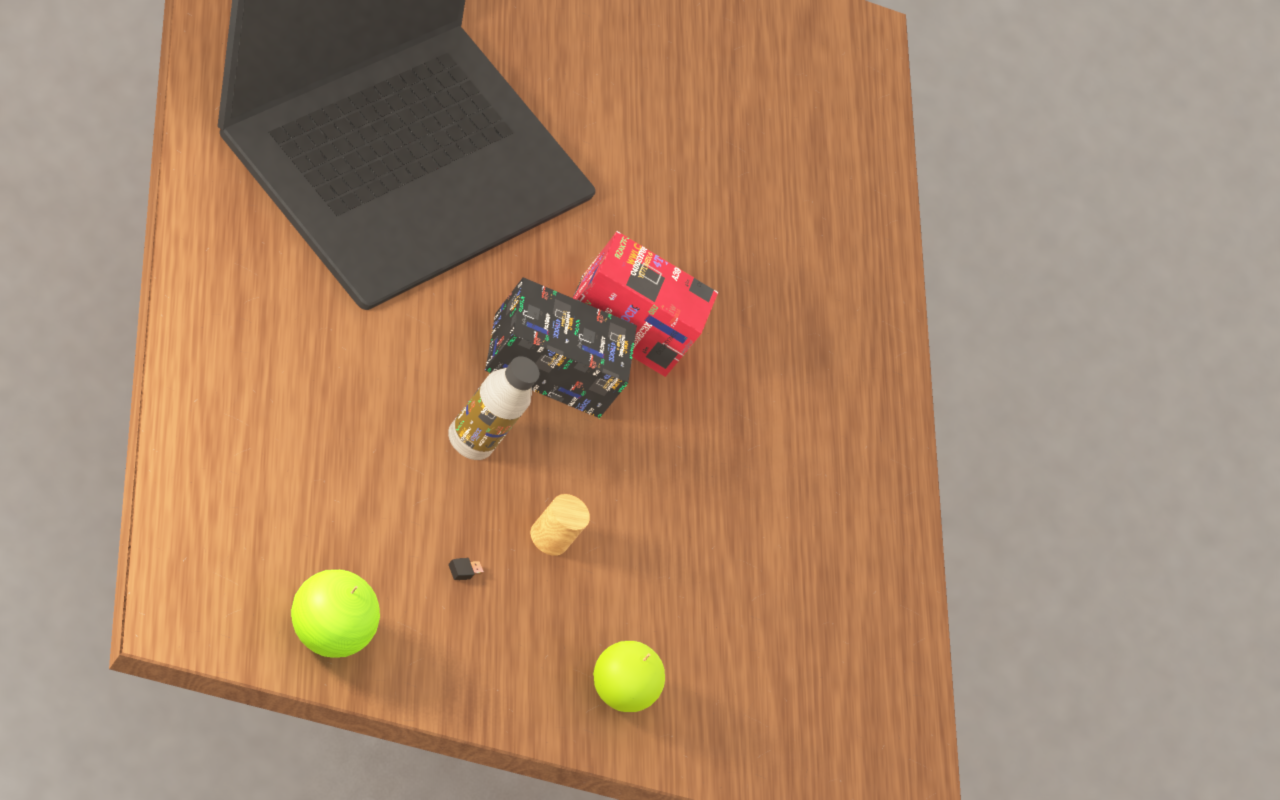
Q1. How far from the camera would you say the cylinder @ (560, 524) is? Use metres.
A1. 3.78

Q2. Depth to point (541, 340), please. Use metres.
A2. 3.87

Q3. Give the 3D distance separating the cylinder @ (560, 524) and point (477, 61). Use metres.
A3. 0.59

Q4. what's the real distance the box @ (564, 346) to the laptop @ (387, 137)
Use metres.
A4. 0.30

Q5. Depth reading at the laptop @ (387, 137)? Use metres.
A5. 4.00

